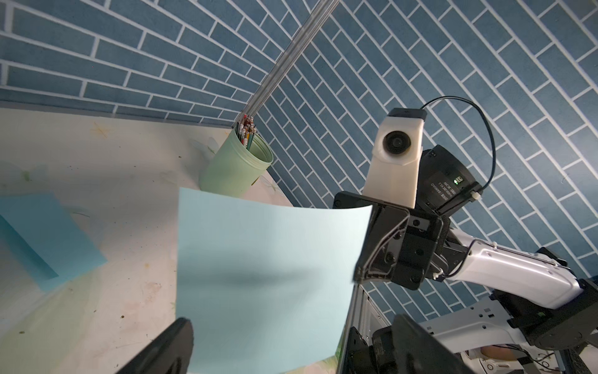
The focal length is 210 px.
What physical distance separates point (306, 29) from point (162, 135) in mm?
518

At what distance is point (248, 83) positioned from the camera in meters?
0.68

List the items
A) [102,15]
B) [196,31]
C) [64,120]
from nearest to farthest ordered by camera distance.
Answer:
[102,15], [64,120], [196,31]

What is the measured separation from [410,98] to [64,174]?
0.78 meters

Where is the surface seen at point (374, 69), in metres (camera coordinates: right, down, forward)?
(0.242, -0.361, 0.617)

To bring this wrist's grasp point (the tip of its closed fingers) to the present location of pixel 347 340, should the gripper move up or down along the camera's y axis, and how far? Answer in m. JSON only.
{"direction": "down", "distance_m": 0.295}

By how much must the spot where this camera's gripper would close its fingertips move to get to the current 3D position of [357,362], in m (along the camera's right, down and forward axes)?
(0.157, 0.313, 0.407)

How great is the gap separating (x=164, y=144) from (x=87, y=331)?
0.37 m

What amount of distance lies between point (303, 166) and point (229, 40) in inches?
16.16

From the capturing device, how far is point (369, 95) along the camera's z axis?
2.090 ft

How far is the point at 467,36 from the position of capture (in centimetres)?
52.3

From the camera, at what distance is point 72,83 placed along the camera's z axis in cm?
36.8

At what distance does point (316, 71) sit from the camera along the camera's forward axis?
2.234 ft

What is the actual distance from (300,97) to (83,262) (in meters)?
0.68

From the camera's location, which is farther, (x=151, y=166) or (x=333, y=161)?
(x=333, y=161)

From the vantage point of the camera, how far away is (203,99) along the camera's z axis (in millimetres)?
607

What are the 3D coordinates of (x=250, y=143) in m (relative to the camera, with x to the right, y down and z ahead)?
(-0.091, -0.113, 0.448)

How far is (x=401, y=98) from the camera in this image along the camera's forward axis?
608 mm

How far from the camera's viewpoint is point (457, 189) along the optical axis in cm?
22.4

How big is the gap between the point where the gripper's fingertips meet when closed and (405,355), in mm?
46

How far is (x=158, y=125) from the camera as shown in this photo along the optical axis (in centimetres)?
51.0

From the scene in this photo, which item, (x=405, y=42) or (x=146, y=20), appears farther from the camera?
(x=405, y=42)

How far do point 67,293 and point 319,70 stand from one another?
74.7 cm

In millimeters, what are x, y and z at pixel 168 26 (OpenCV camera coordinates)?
(-235, -309, 396)

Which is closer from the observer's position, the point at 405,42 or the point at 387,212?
the point at 387,212

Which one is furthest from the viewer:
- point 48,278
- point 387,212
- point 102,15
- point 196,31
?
point 196,31

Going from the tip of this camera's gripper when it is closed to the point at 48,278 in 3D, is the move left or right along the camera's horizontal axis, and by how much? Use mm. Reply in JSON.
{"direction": "left", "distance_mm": 286}
